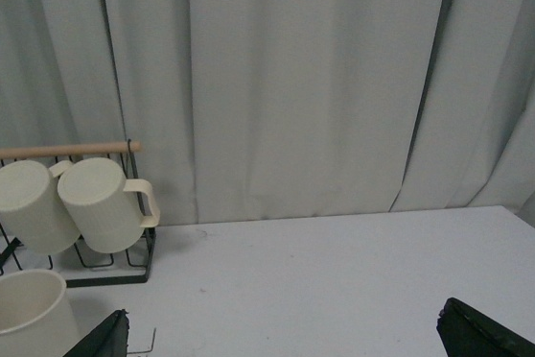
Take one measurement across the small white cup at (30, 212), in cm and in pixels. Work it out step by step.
Real size ≈ 11.3 cm
Endpoints: (25, 160), (35, 252)
Size in the image = √((35 − 25)² + (252 − 160)²) = 93 px
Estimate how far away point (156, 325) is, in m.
0.45
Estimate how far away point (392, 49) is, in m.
0.49
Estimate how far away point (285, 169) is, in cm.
59.2
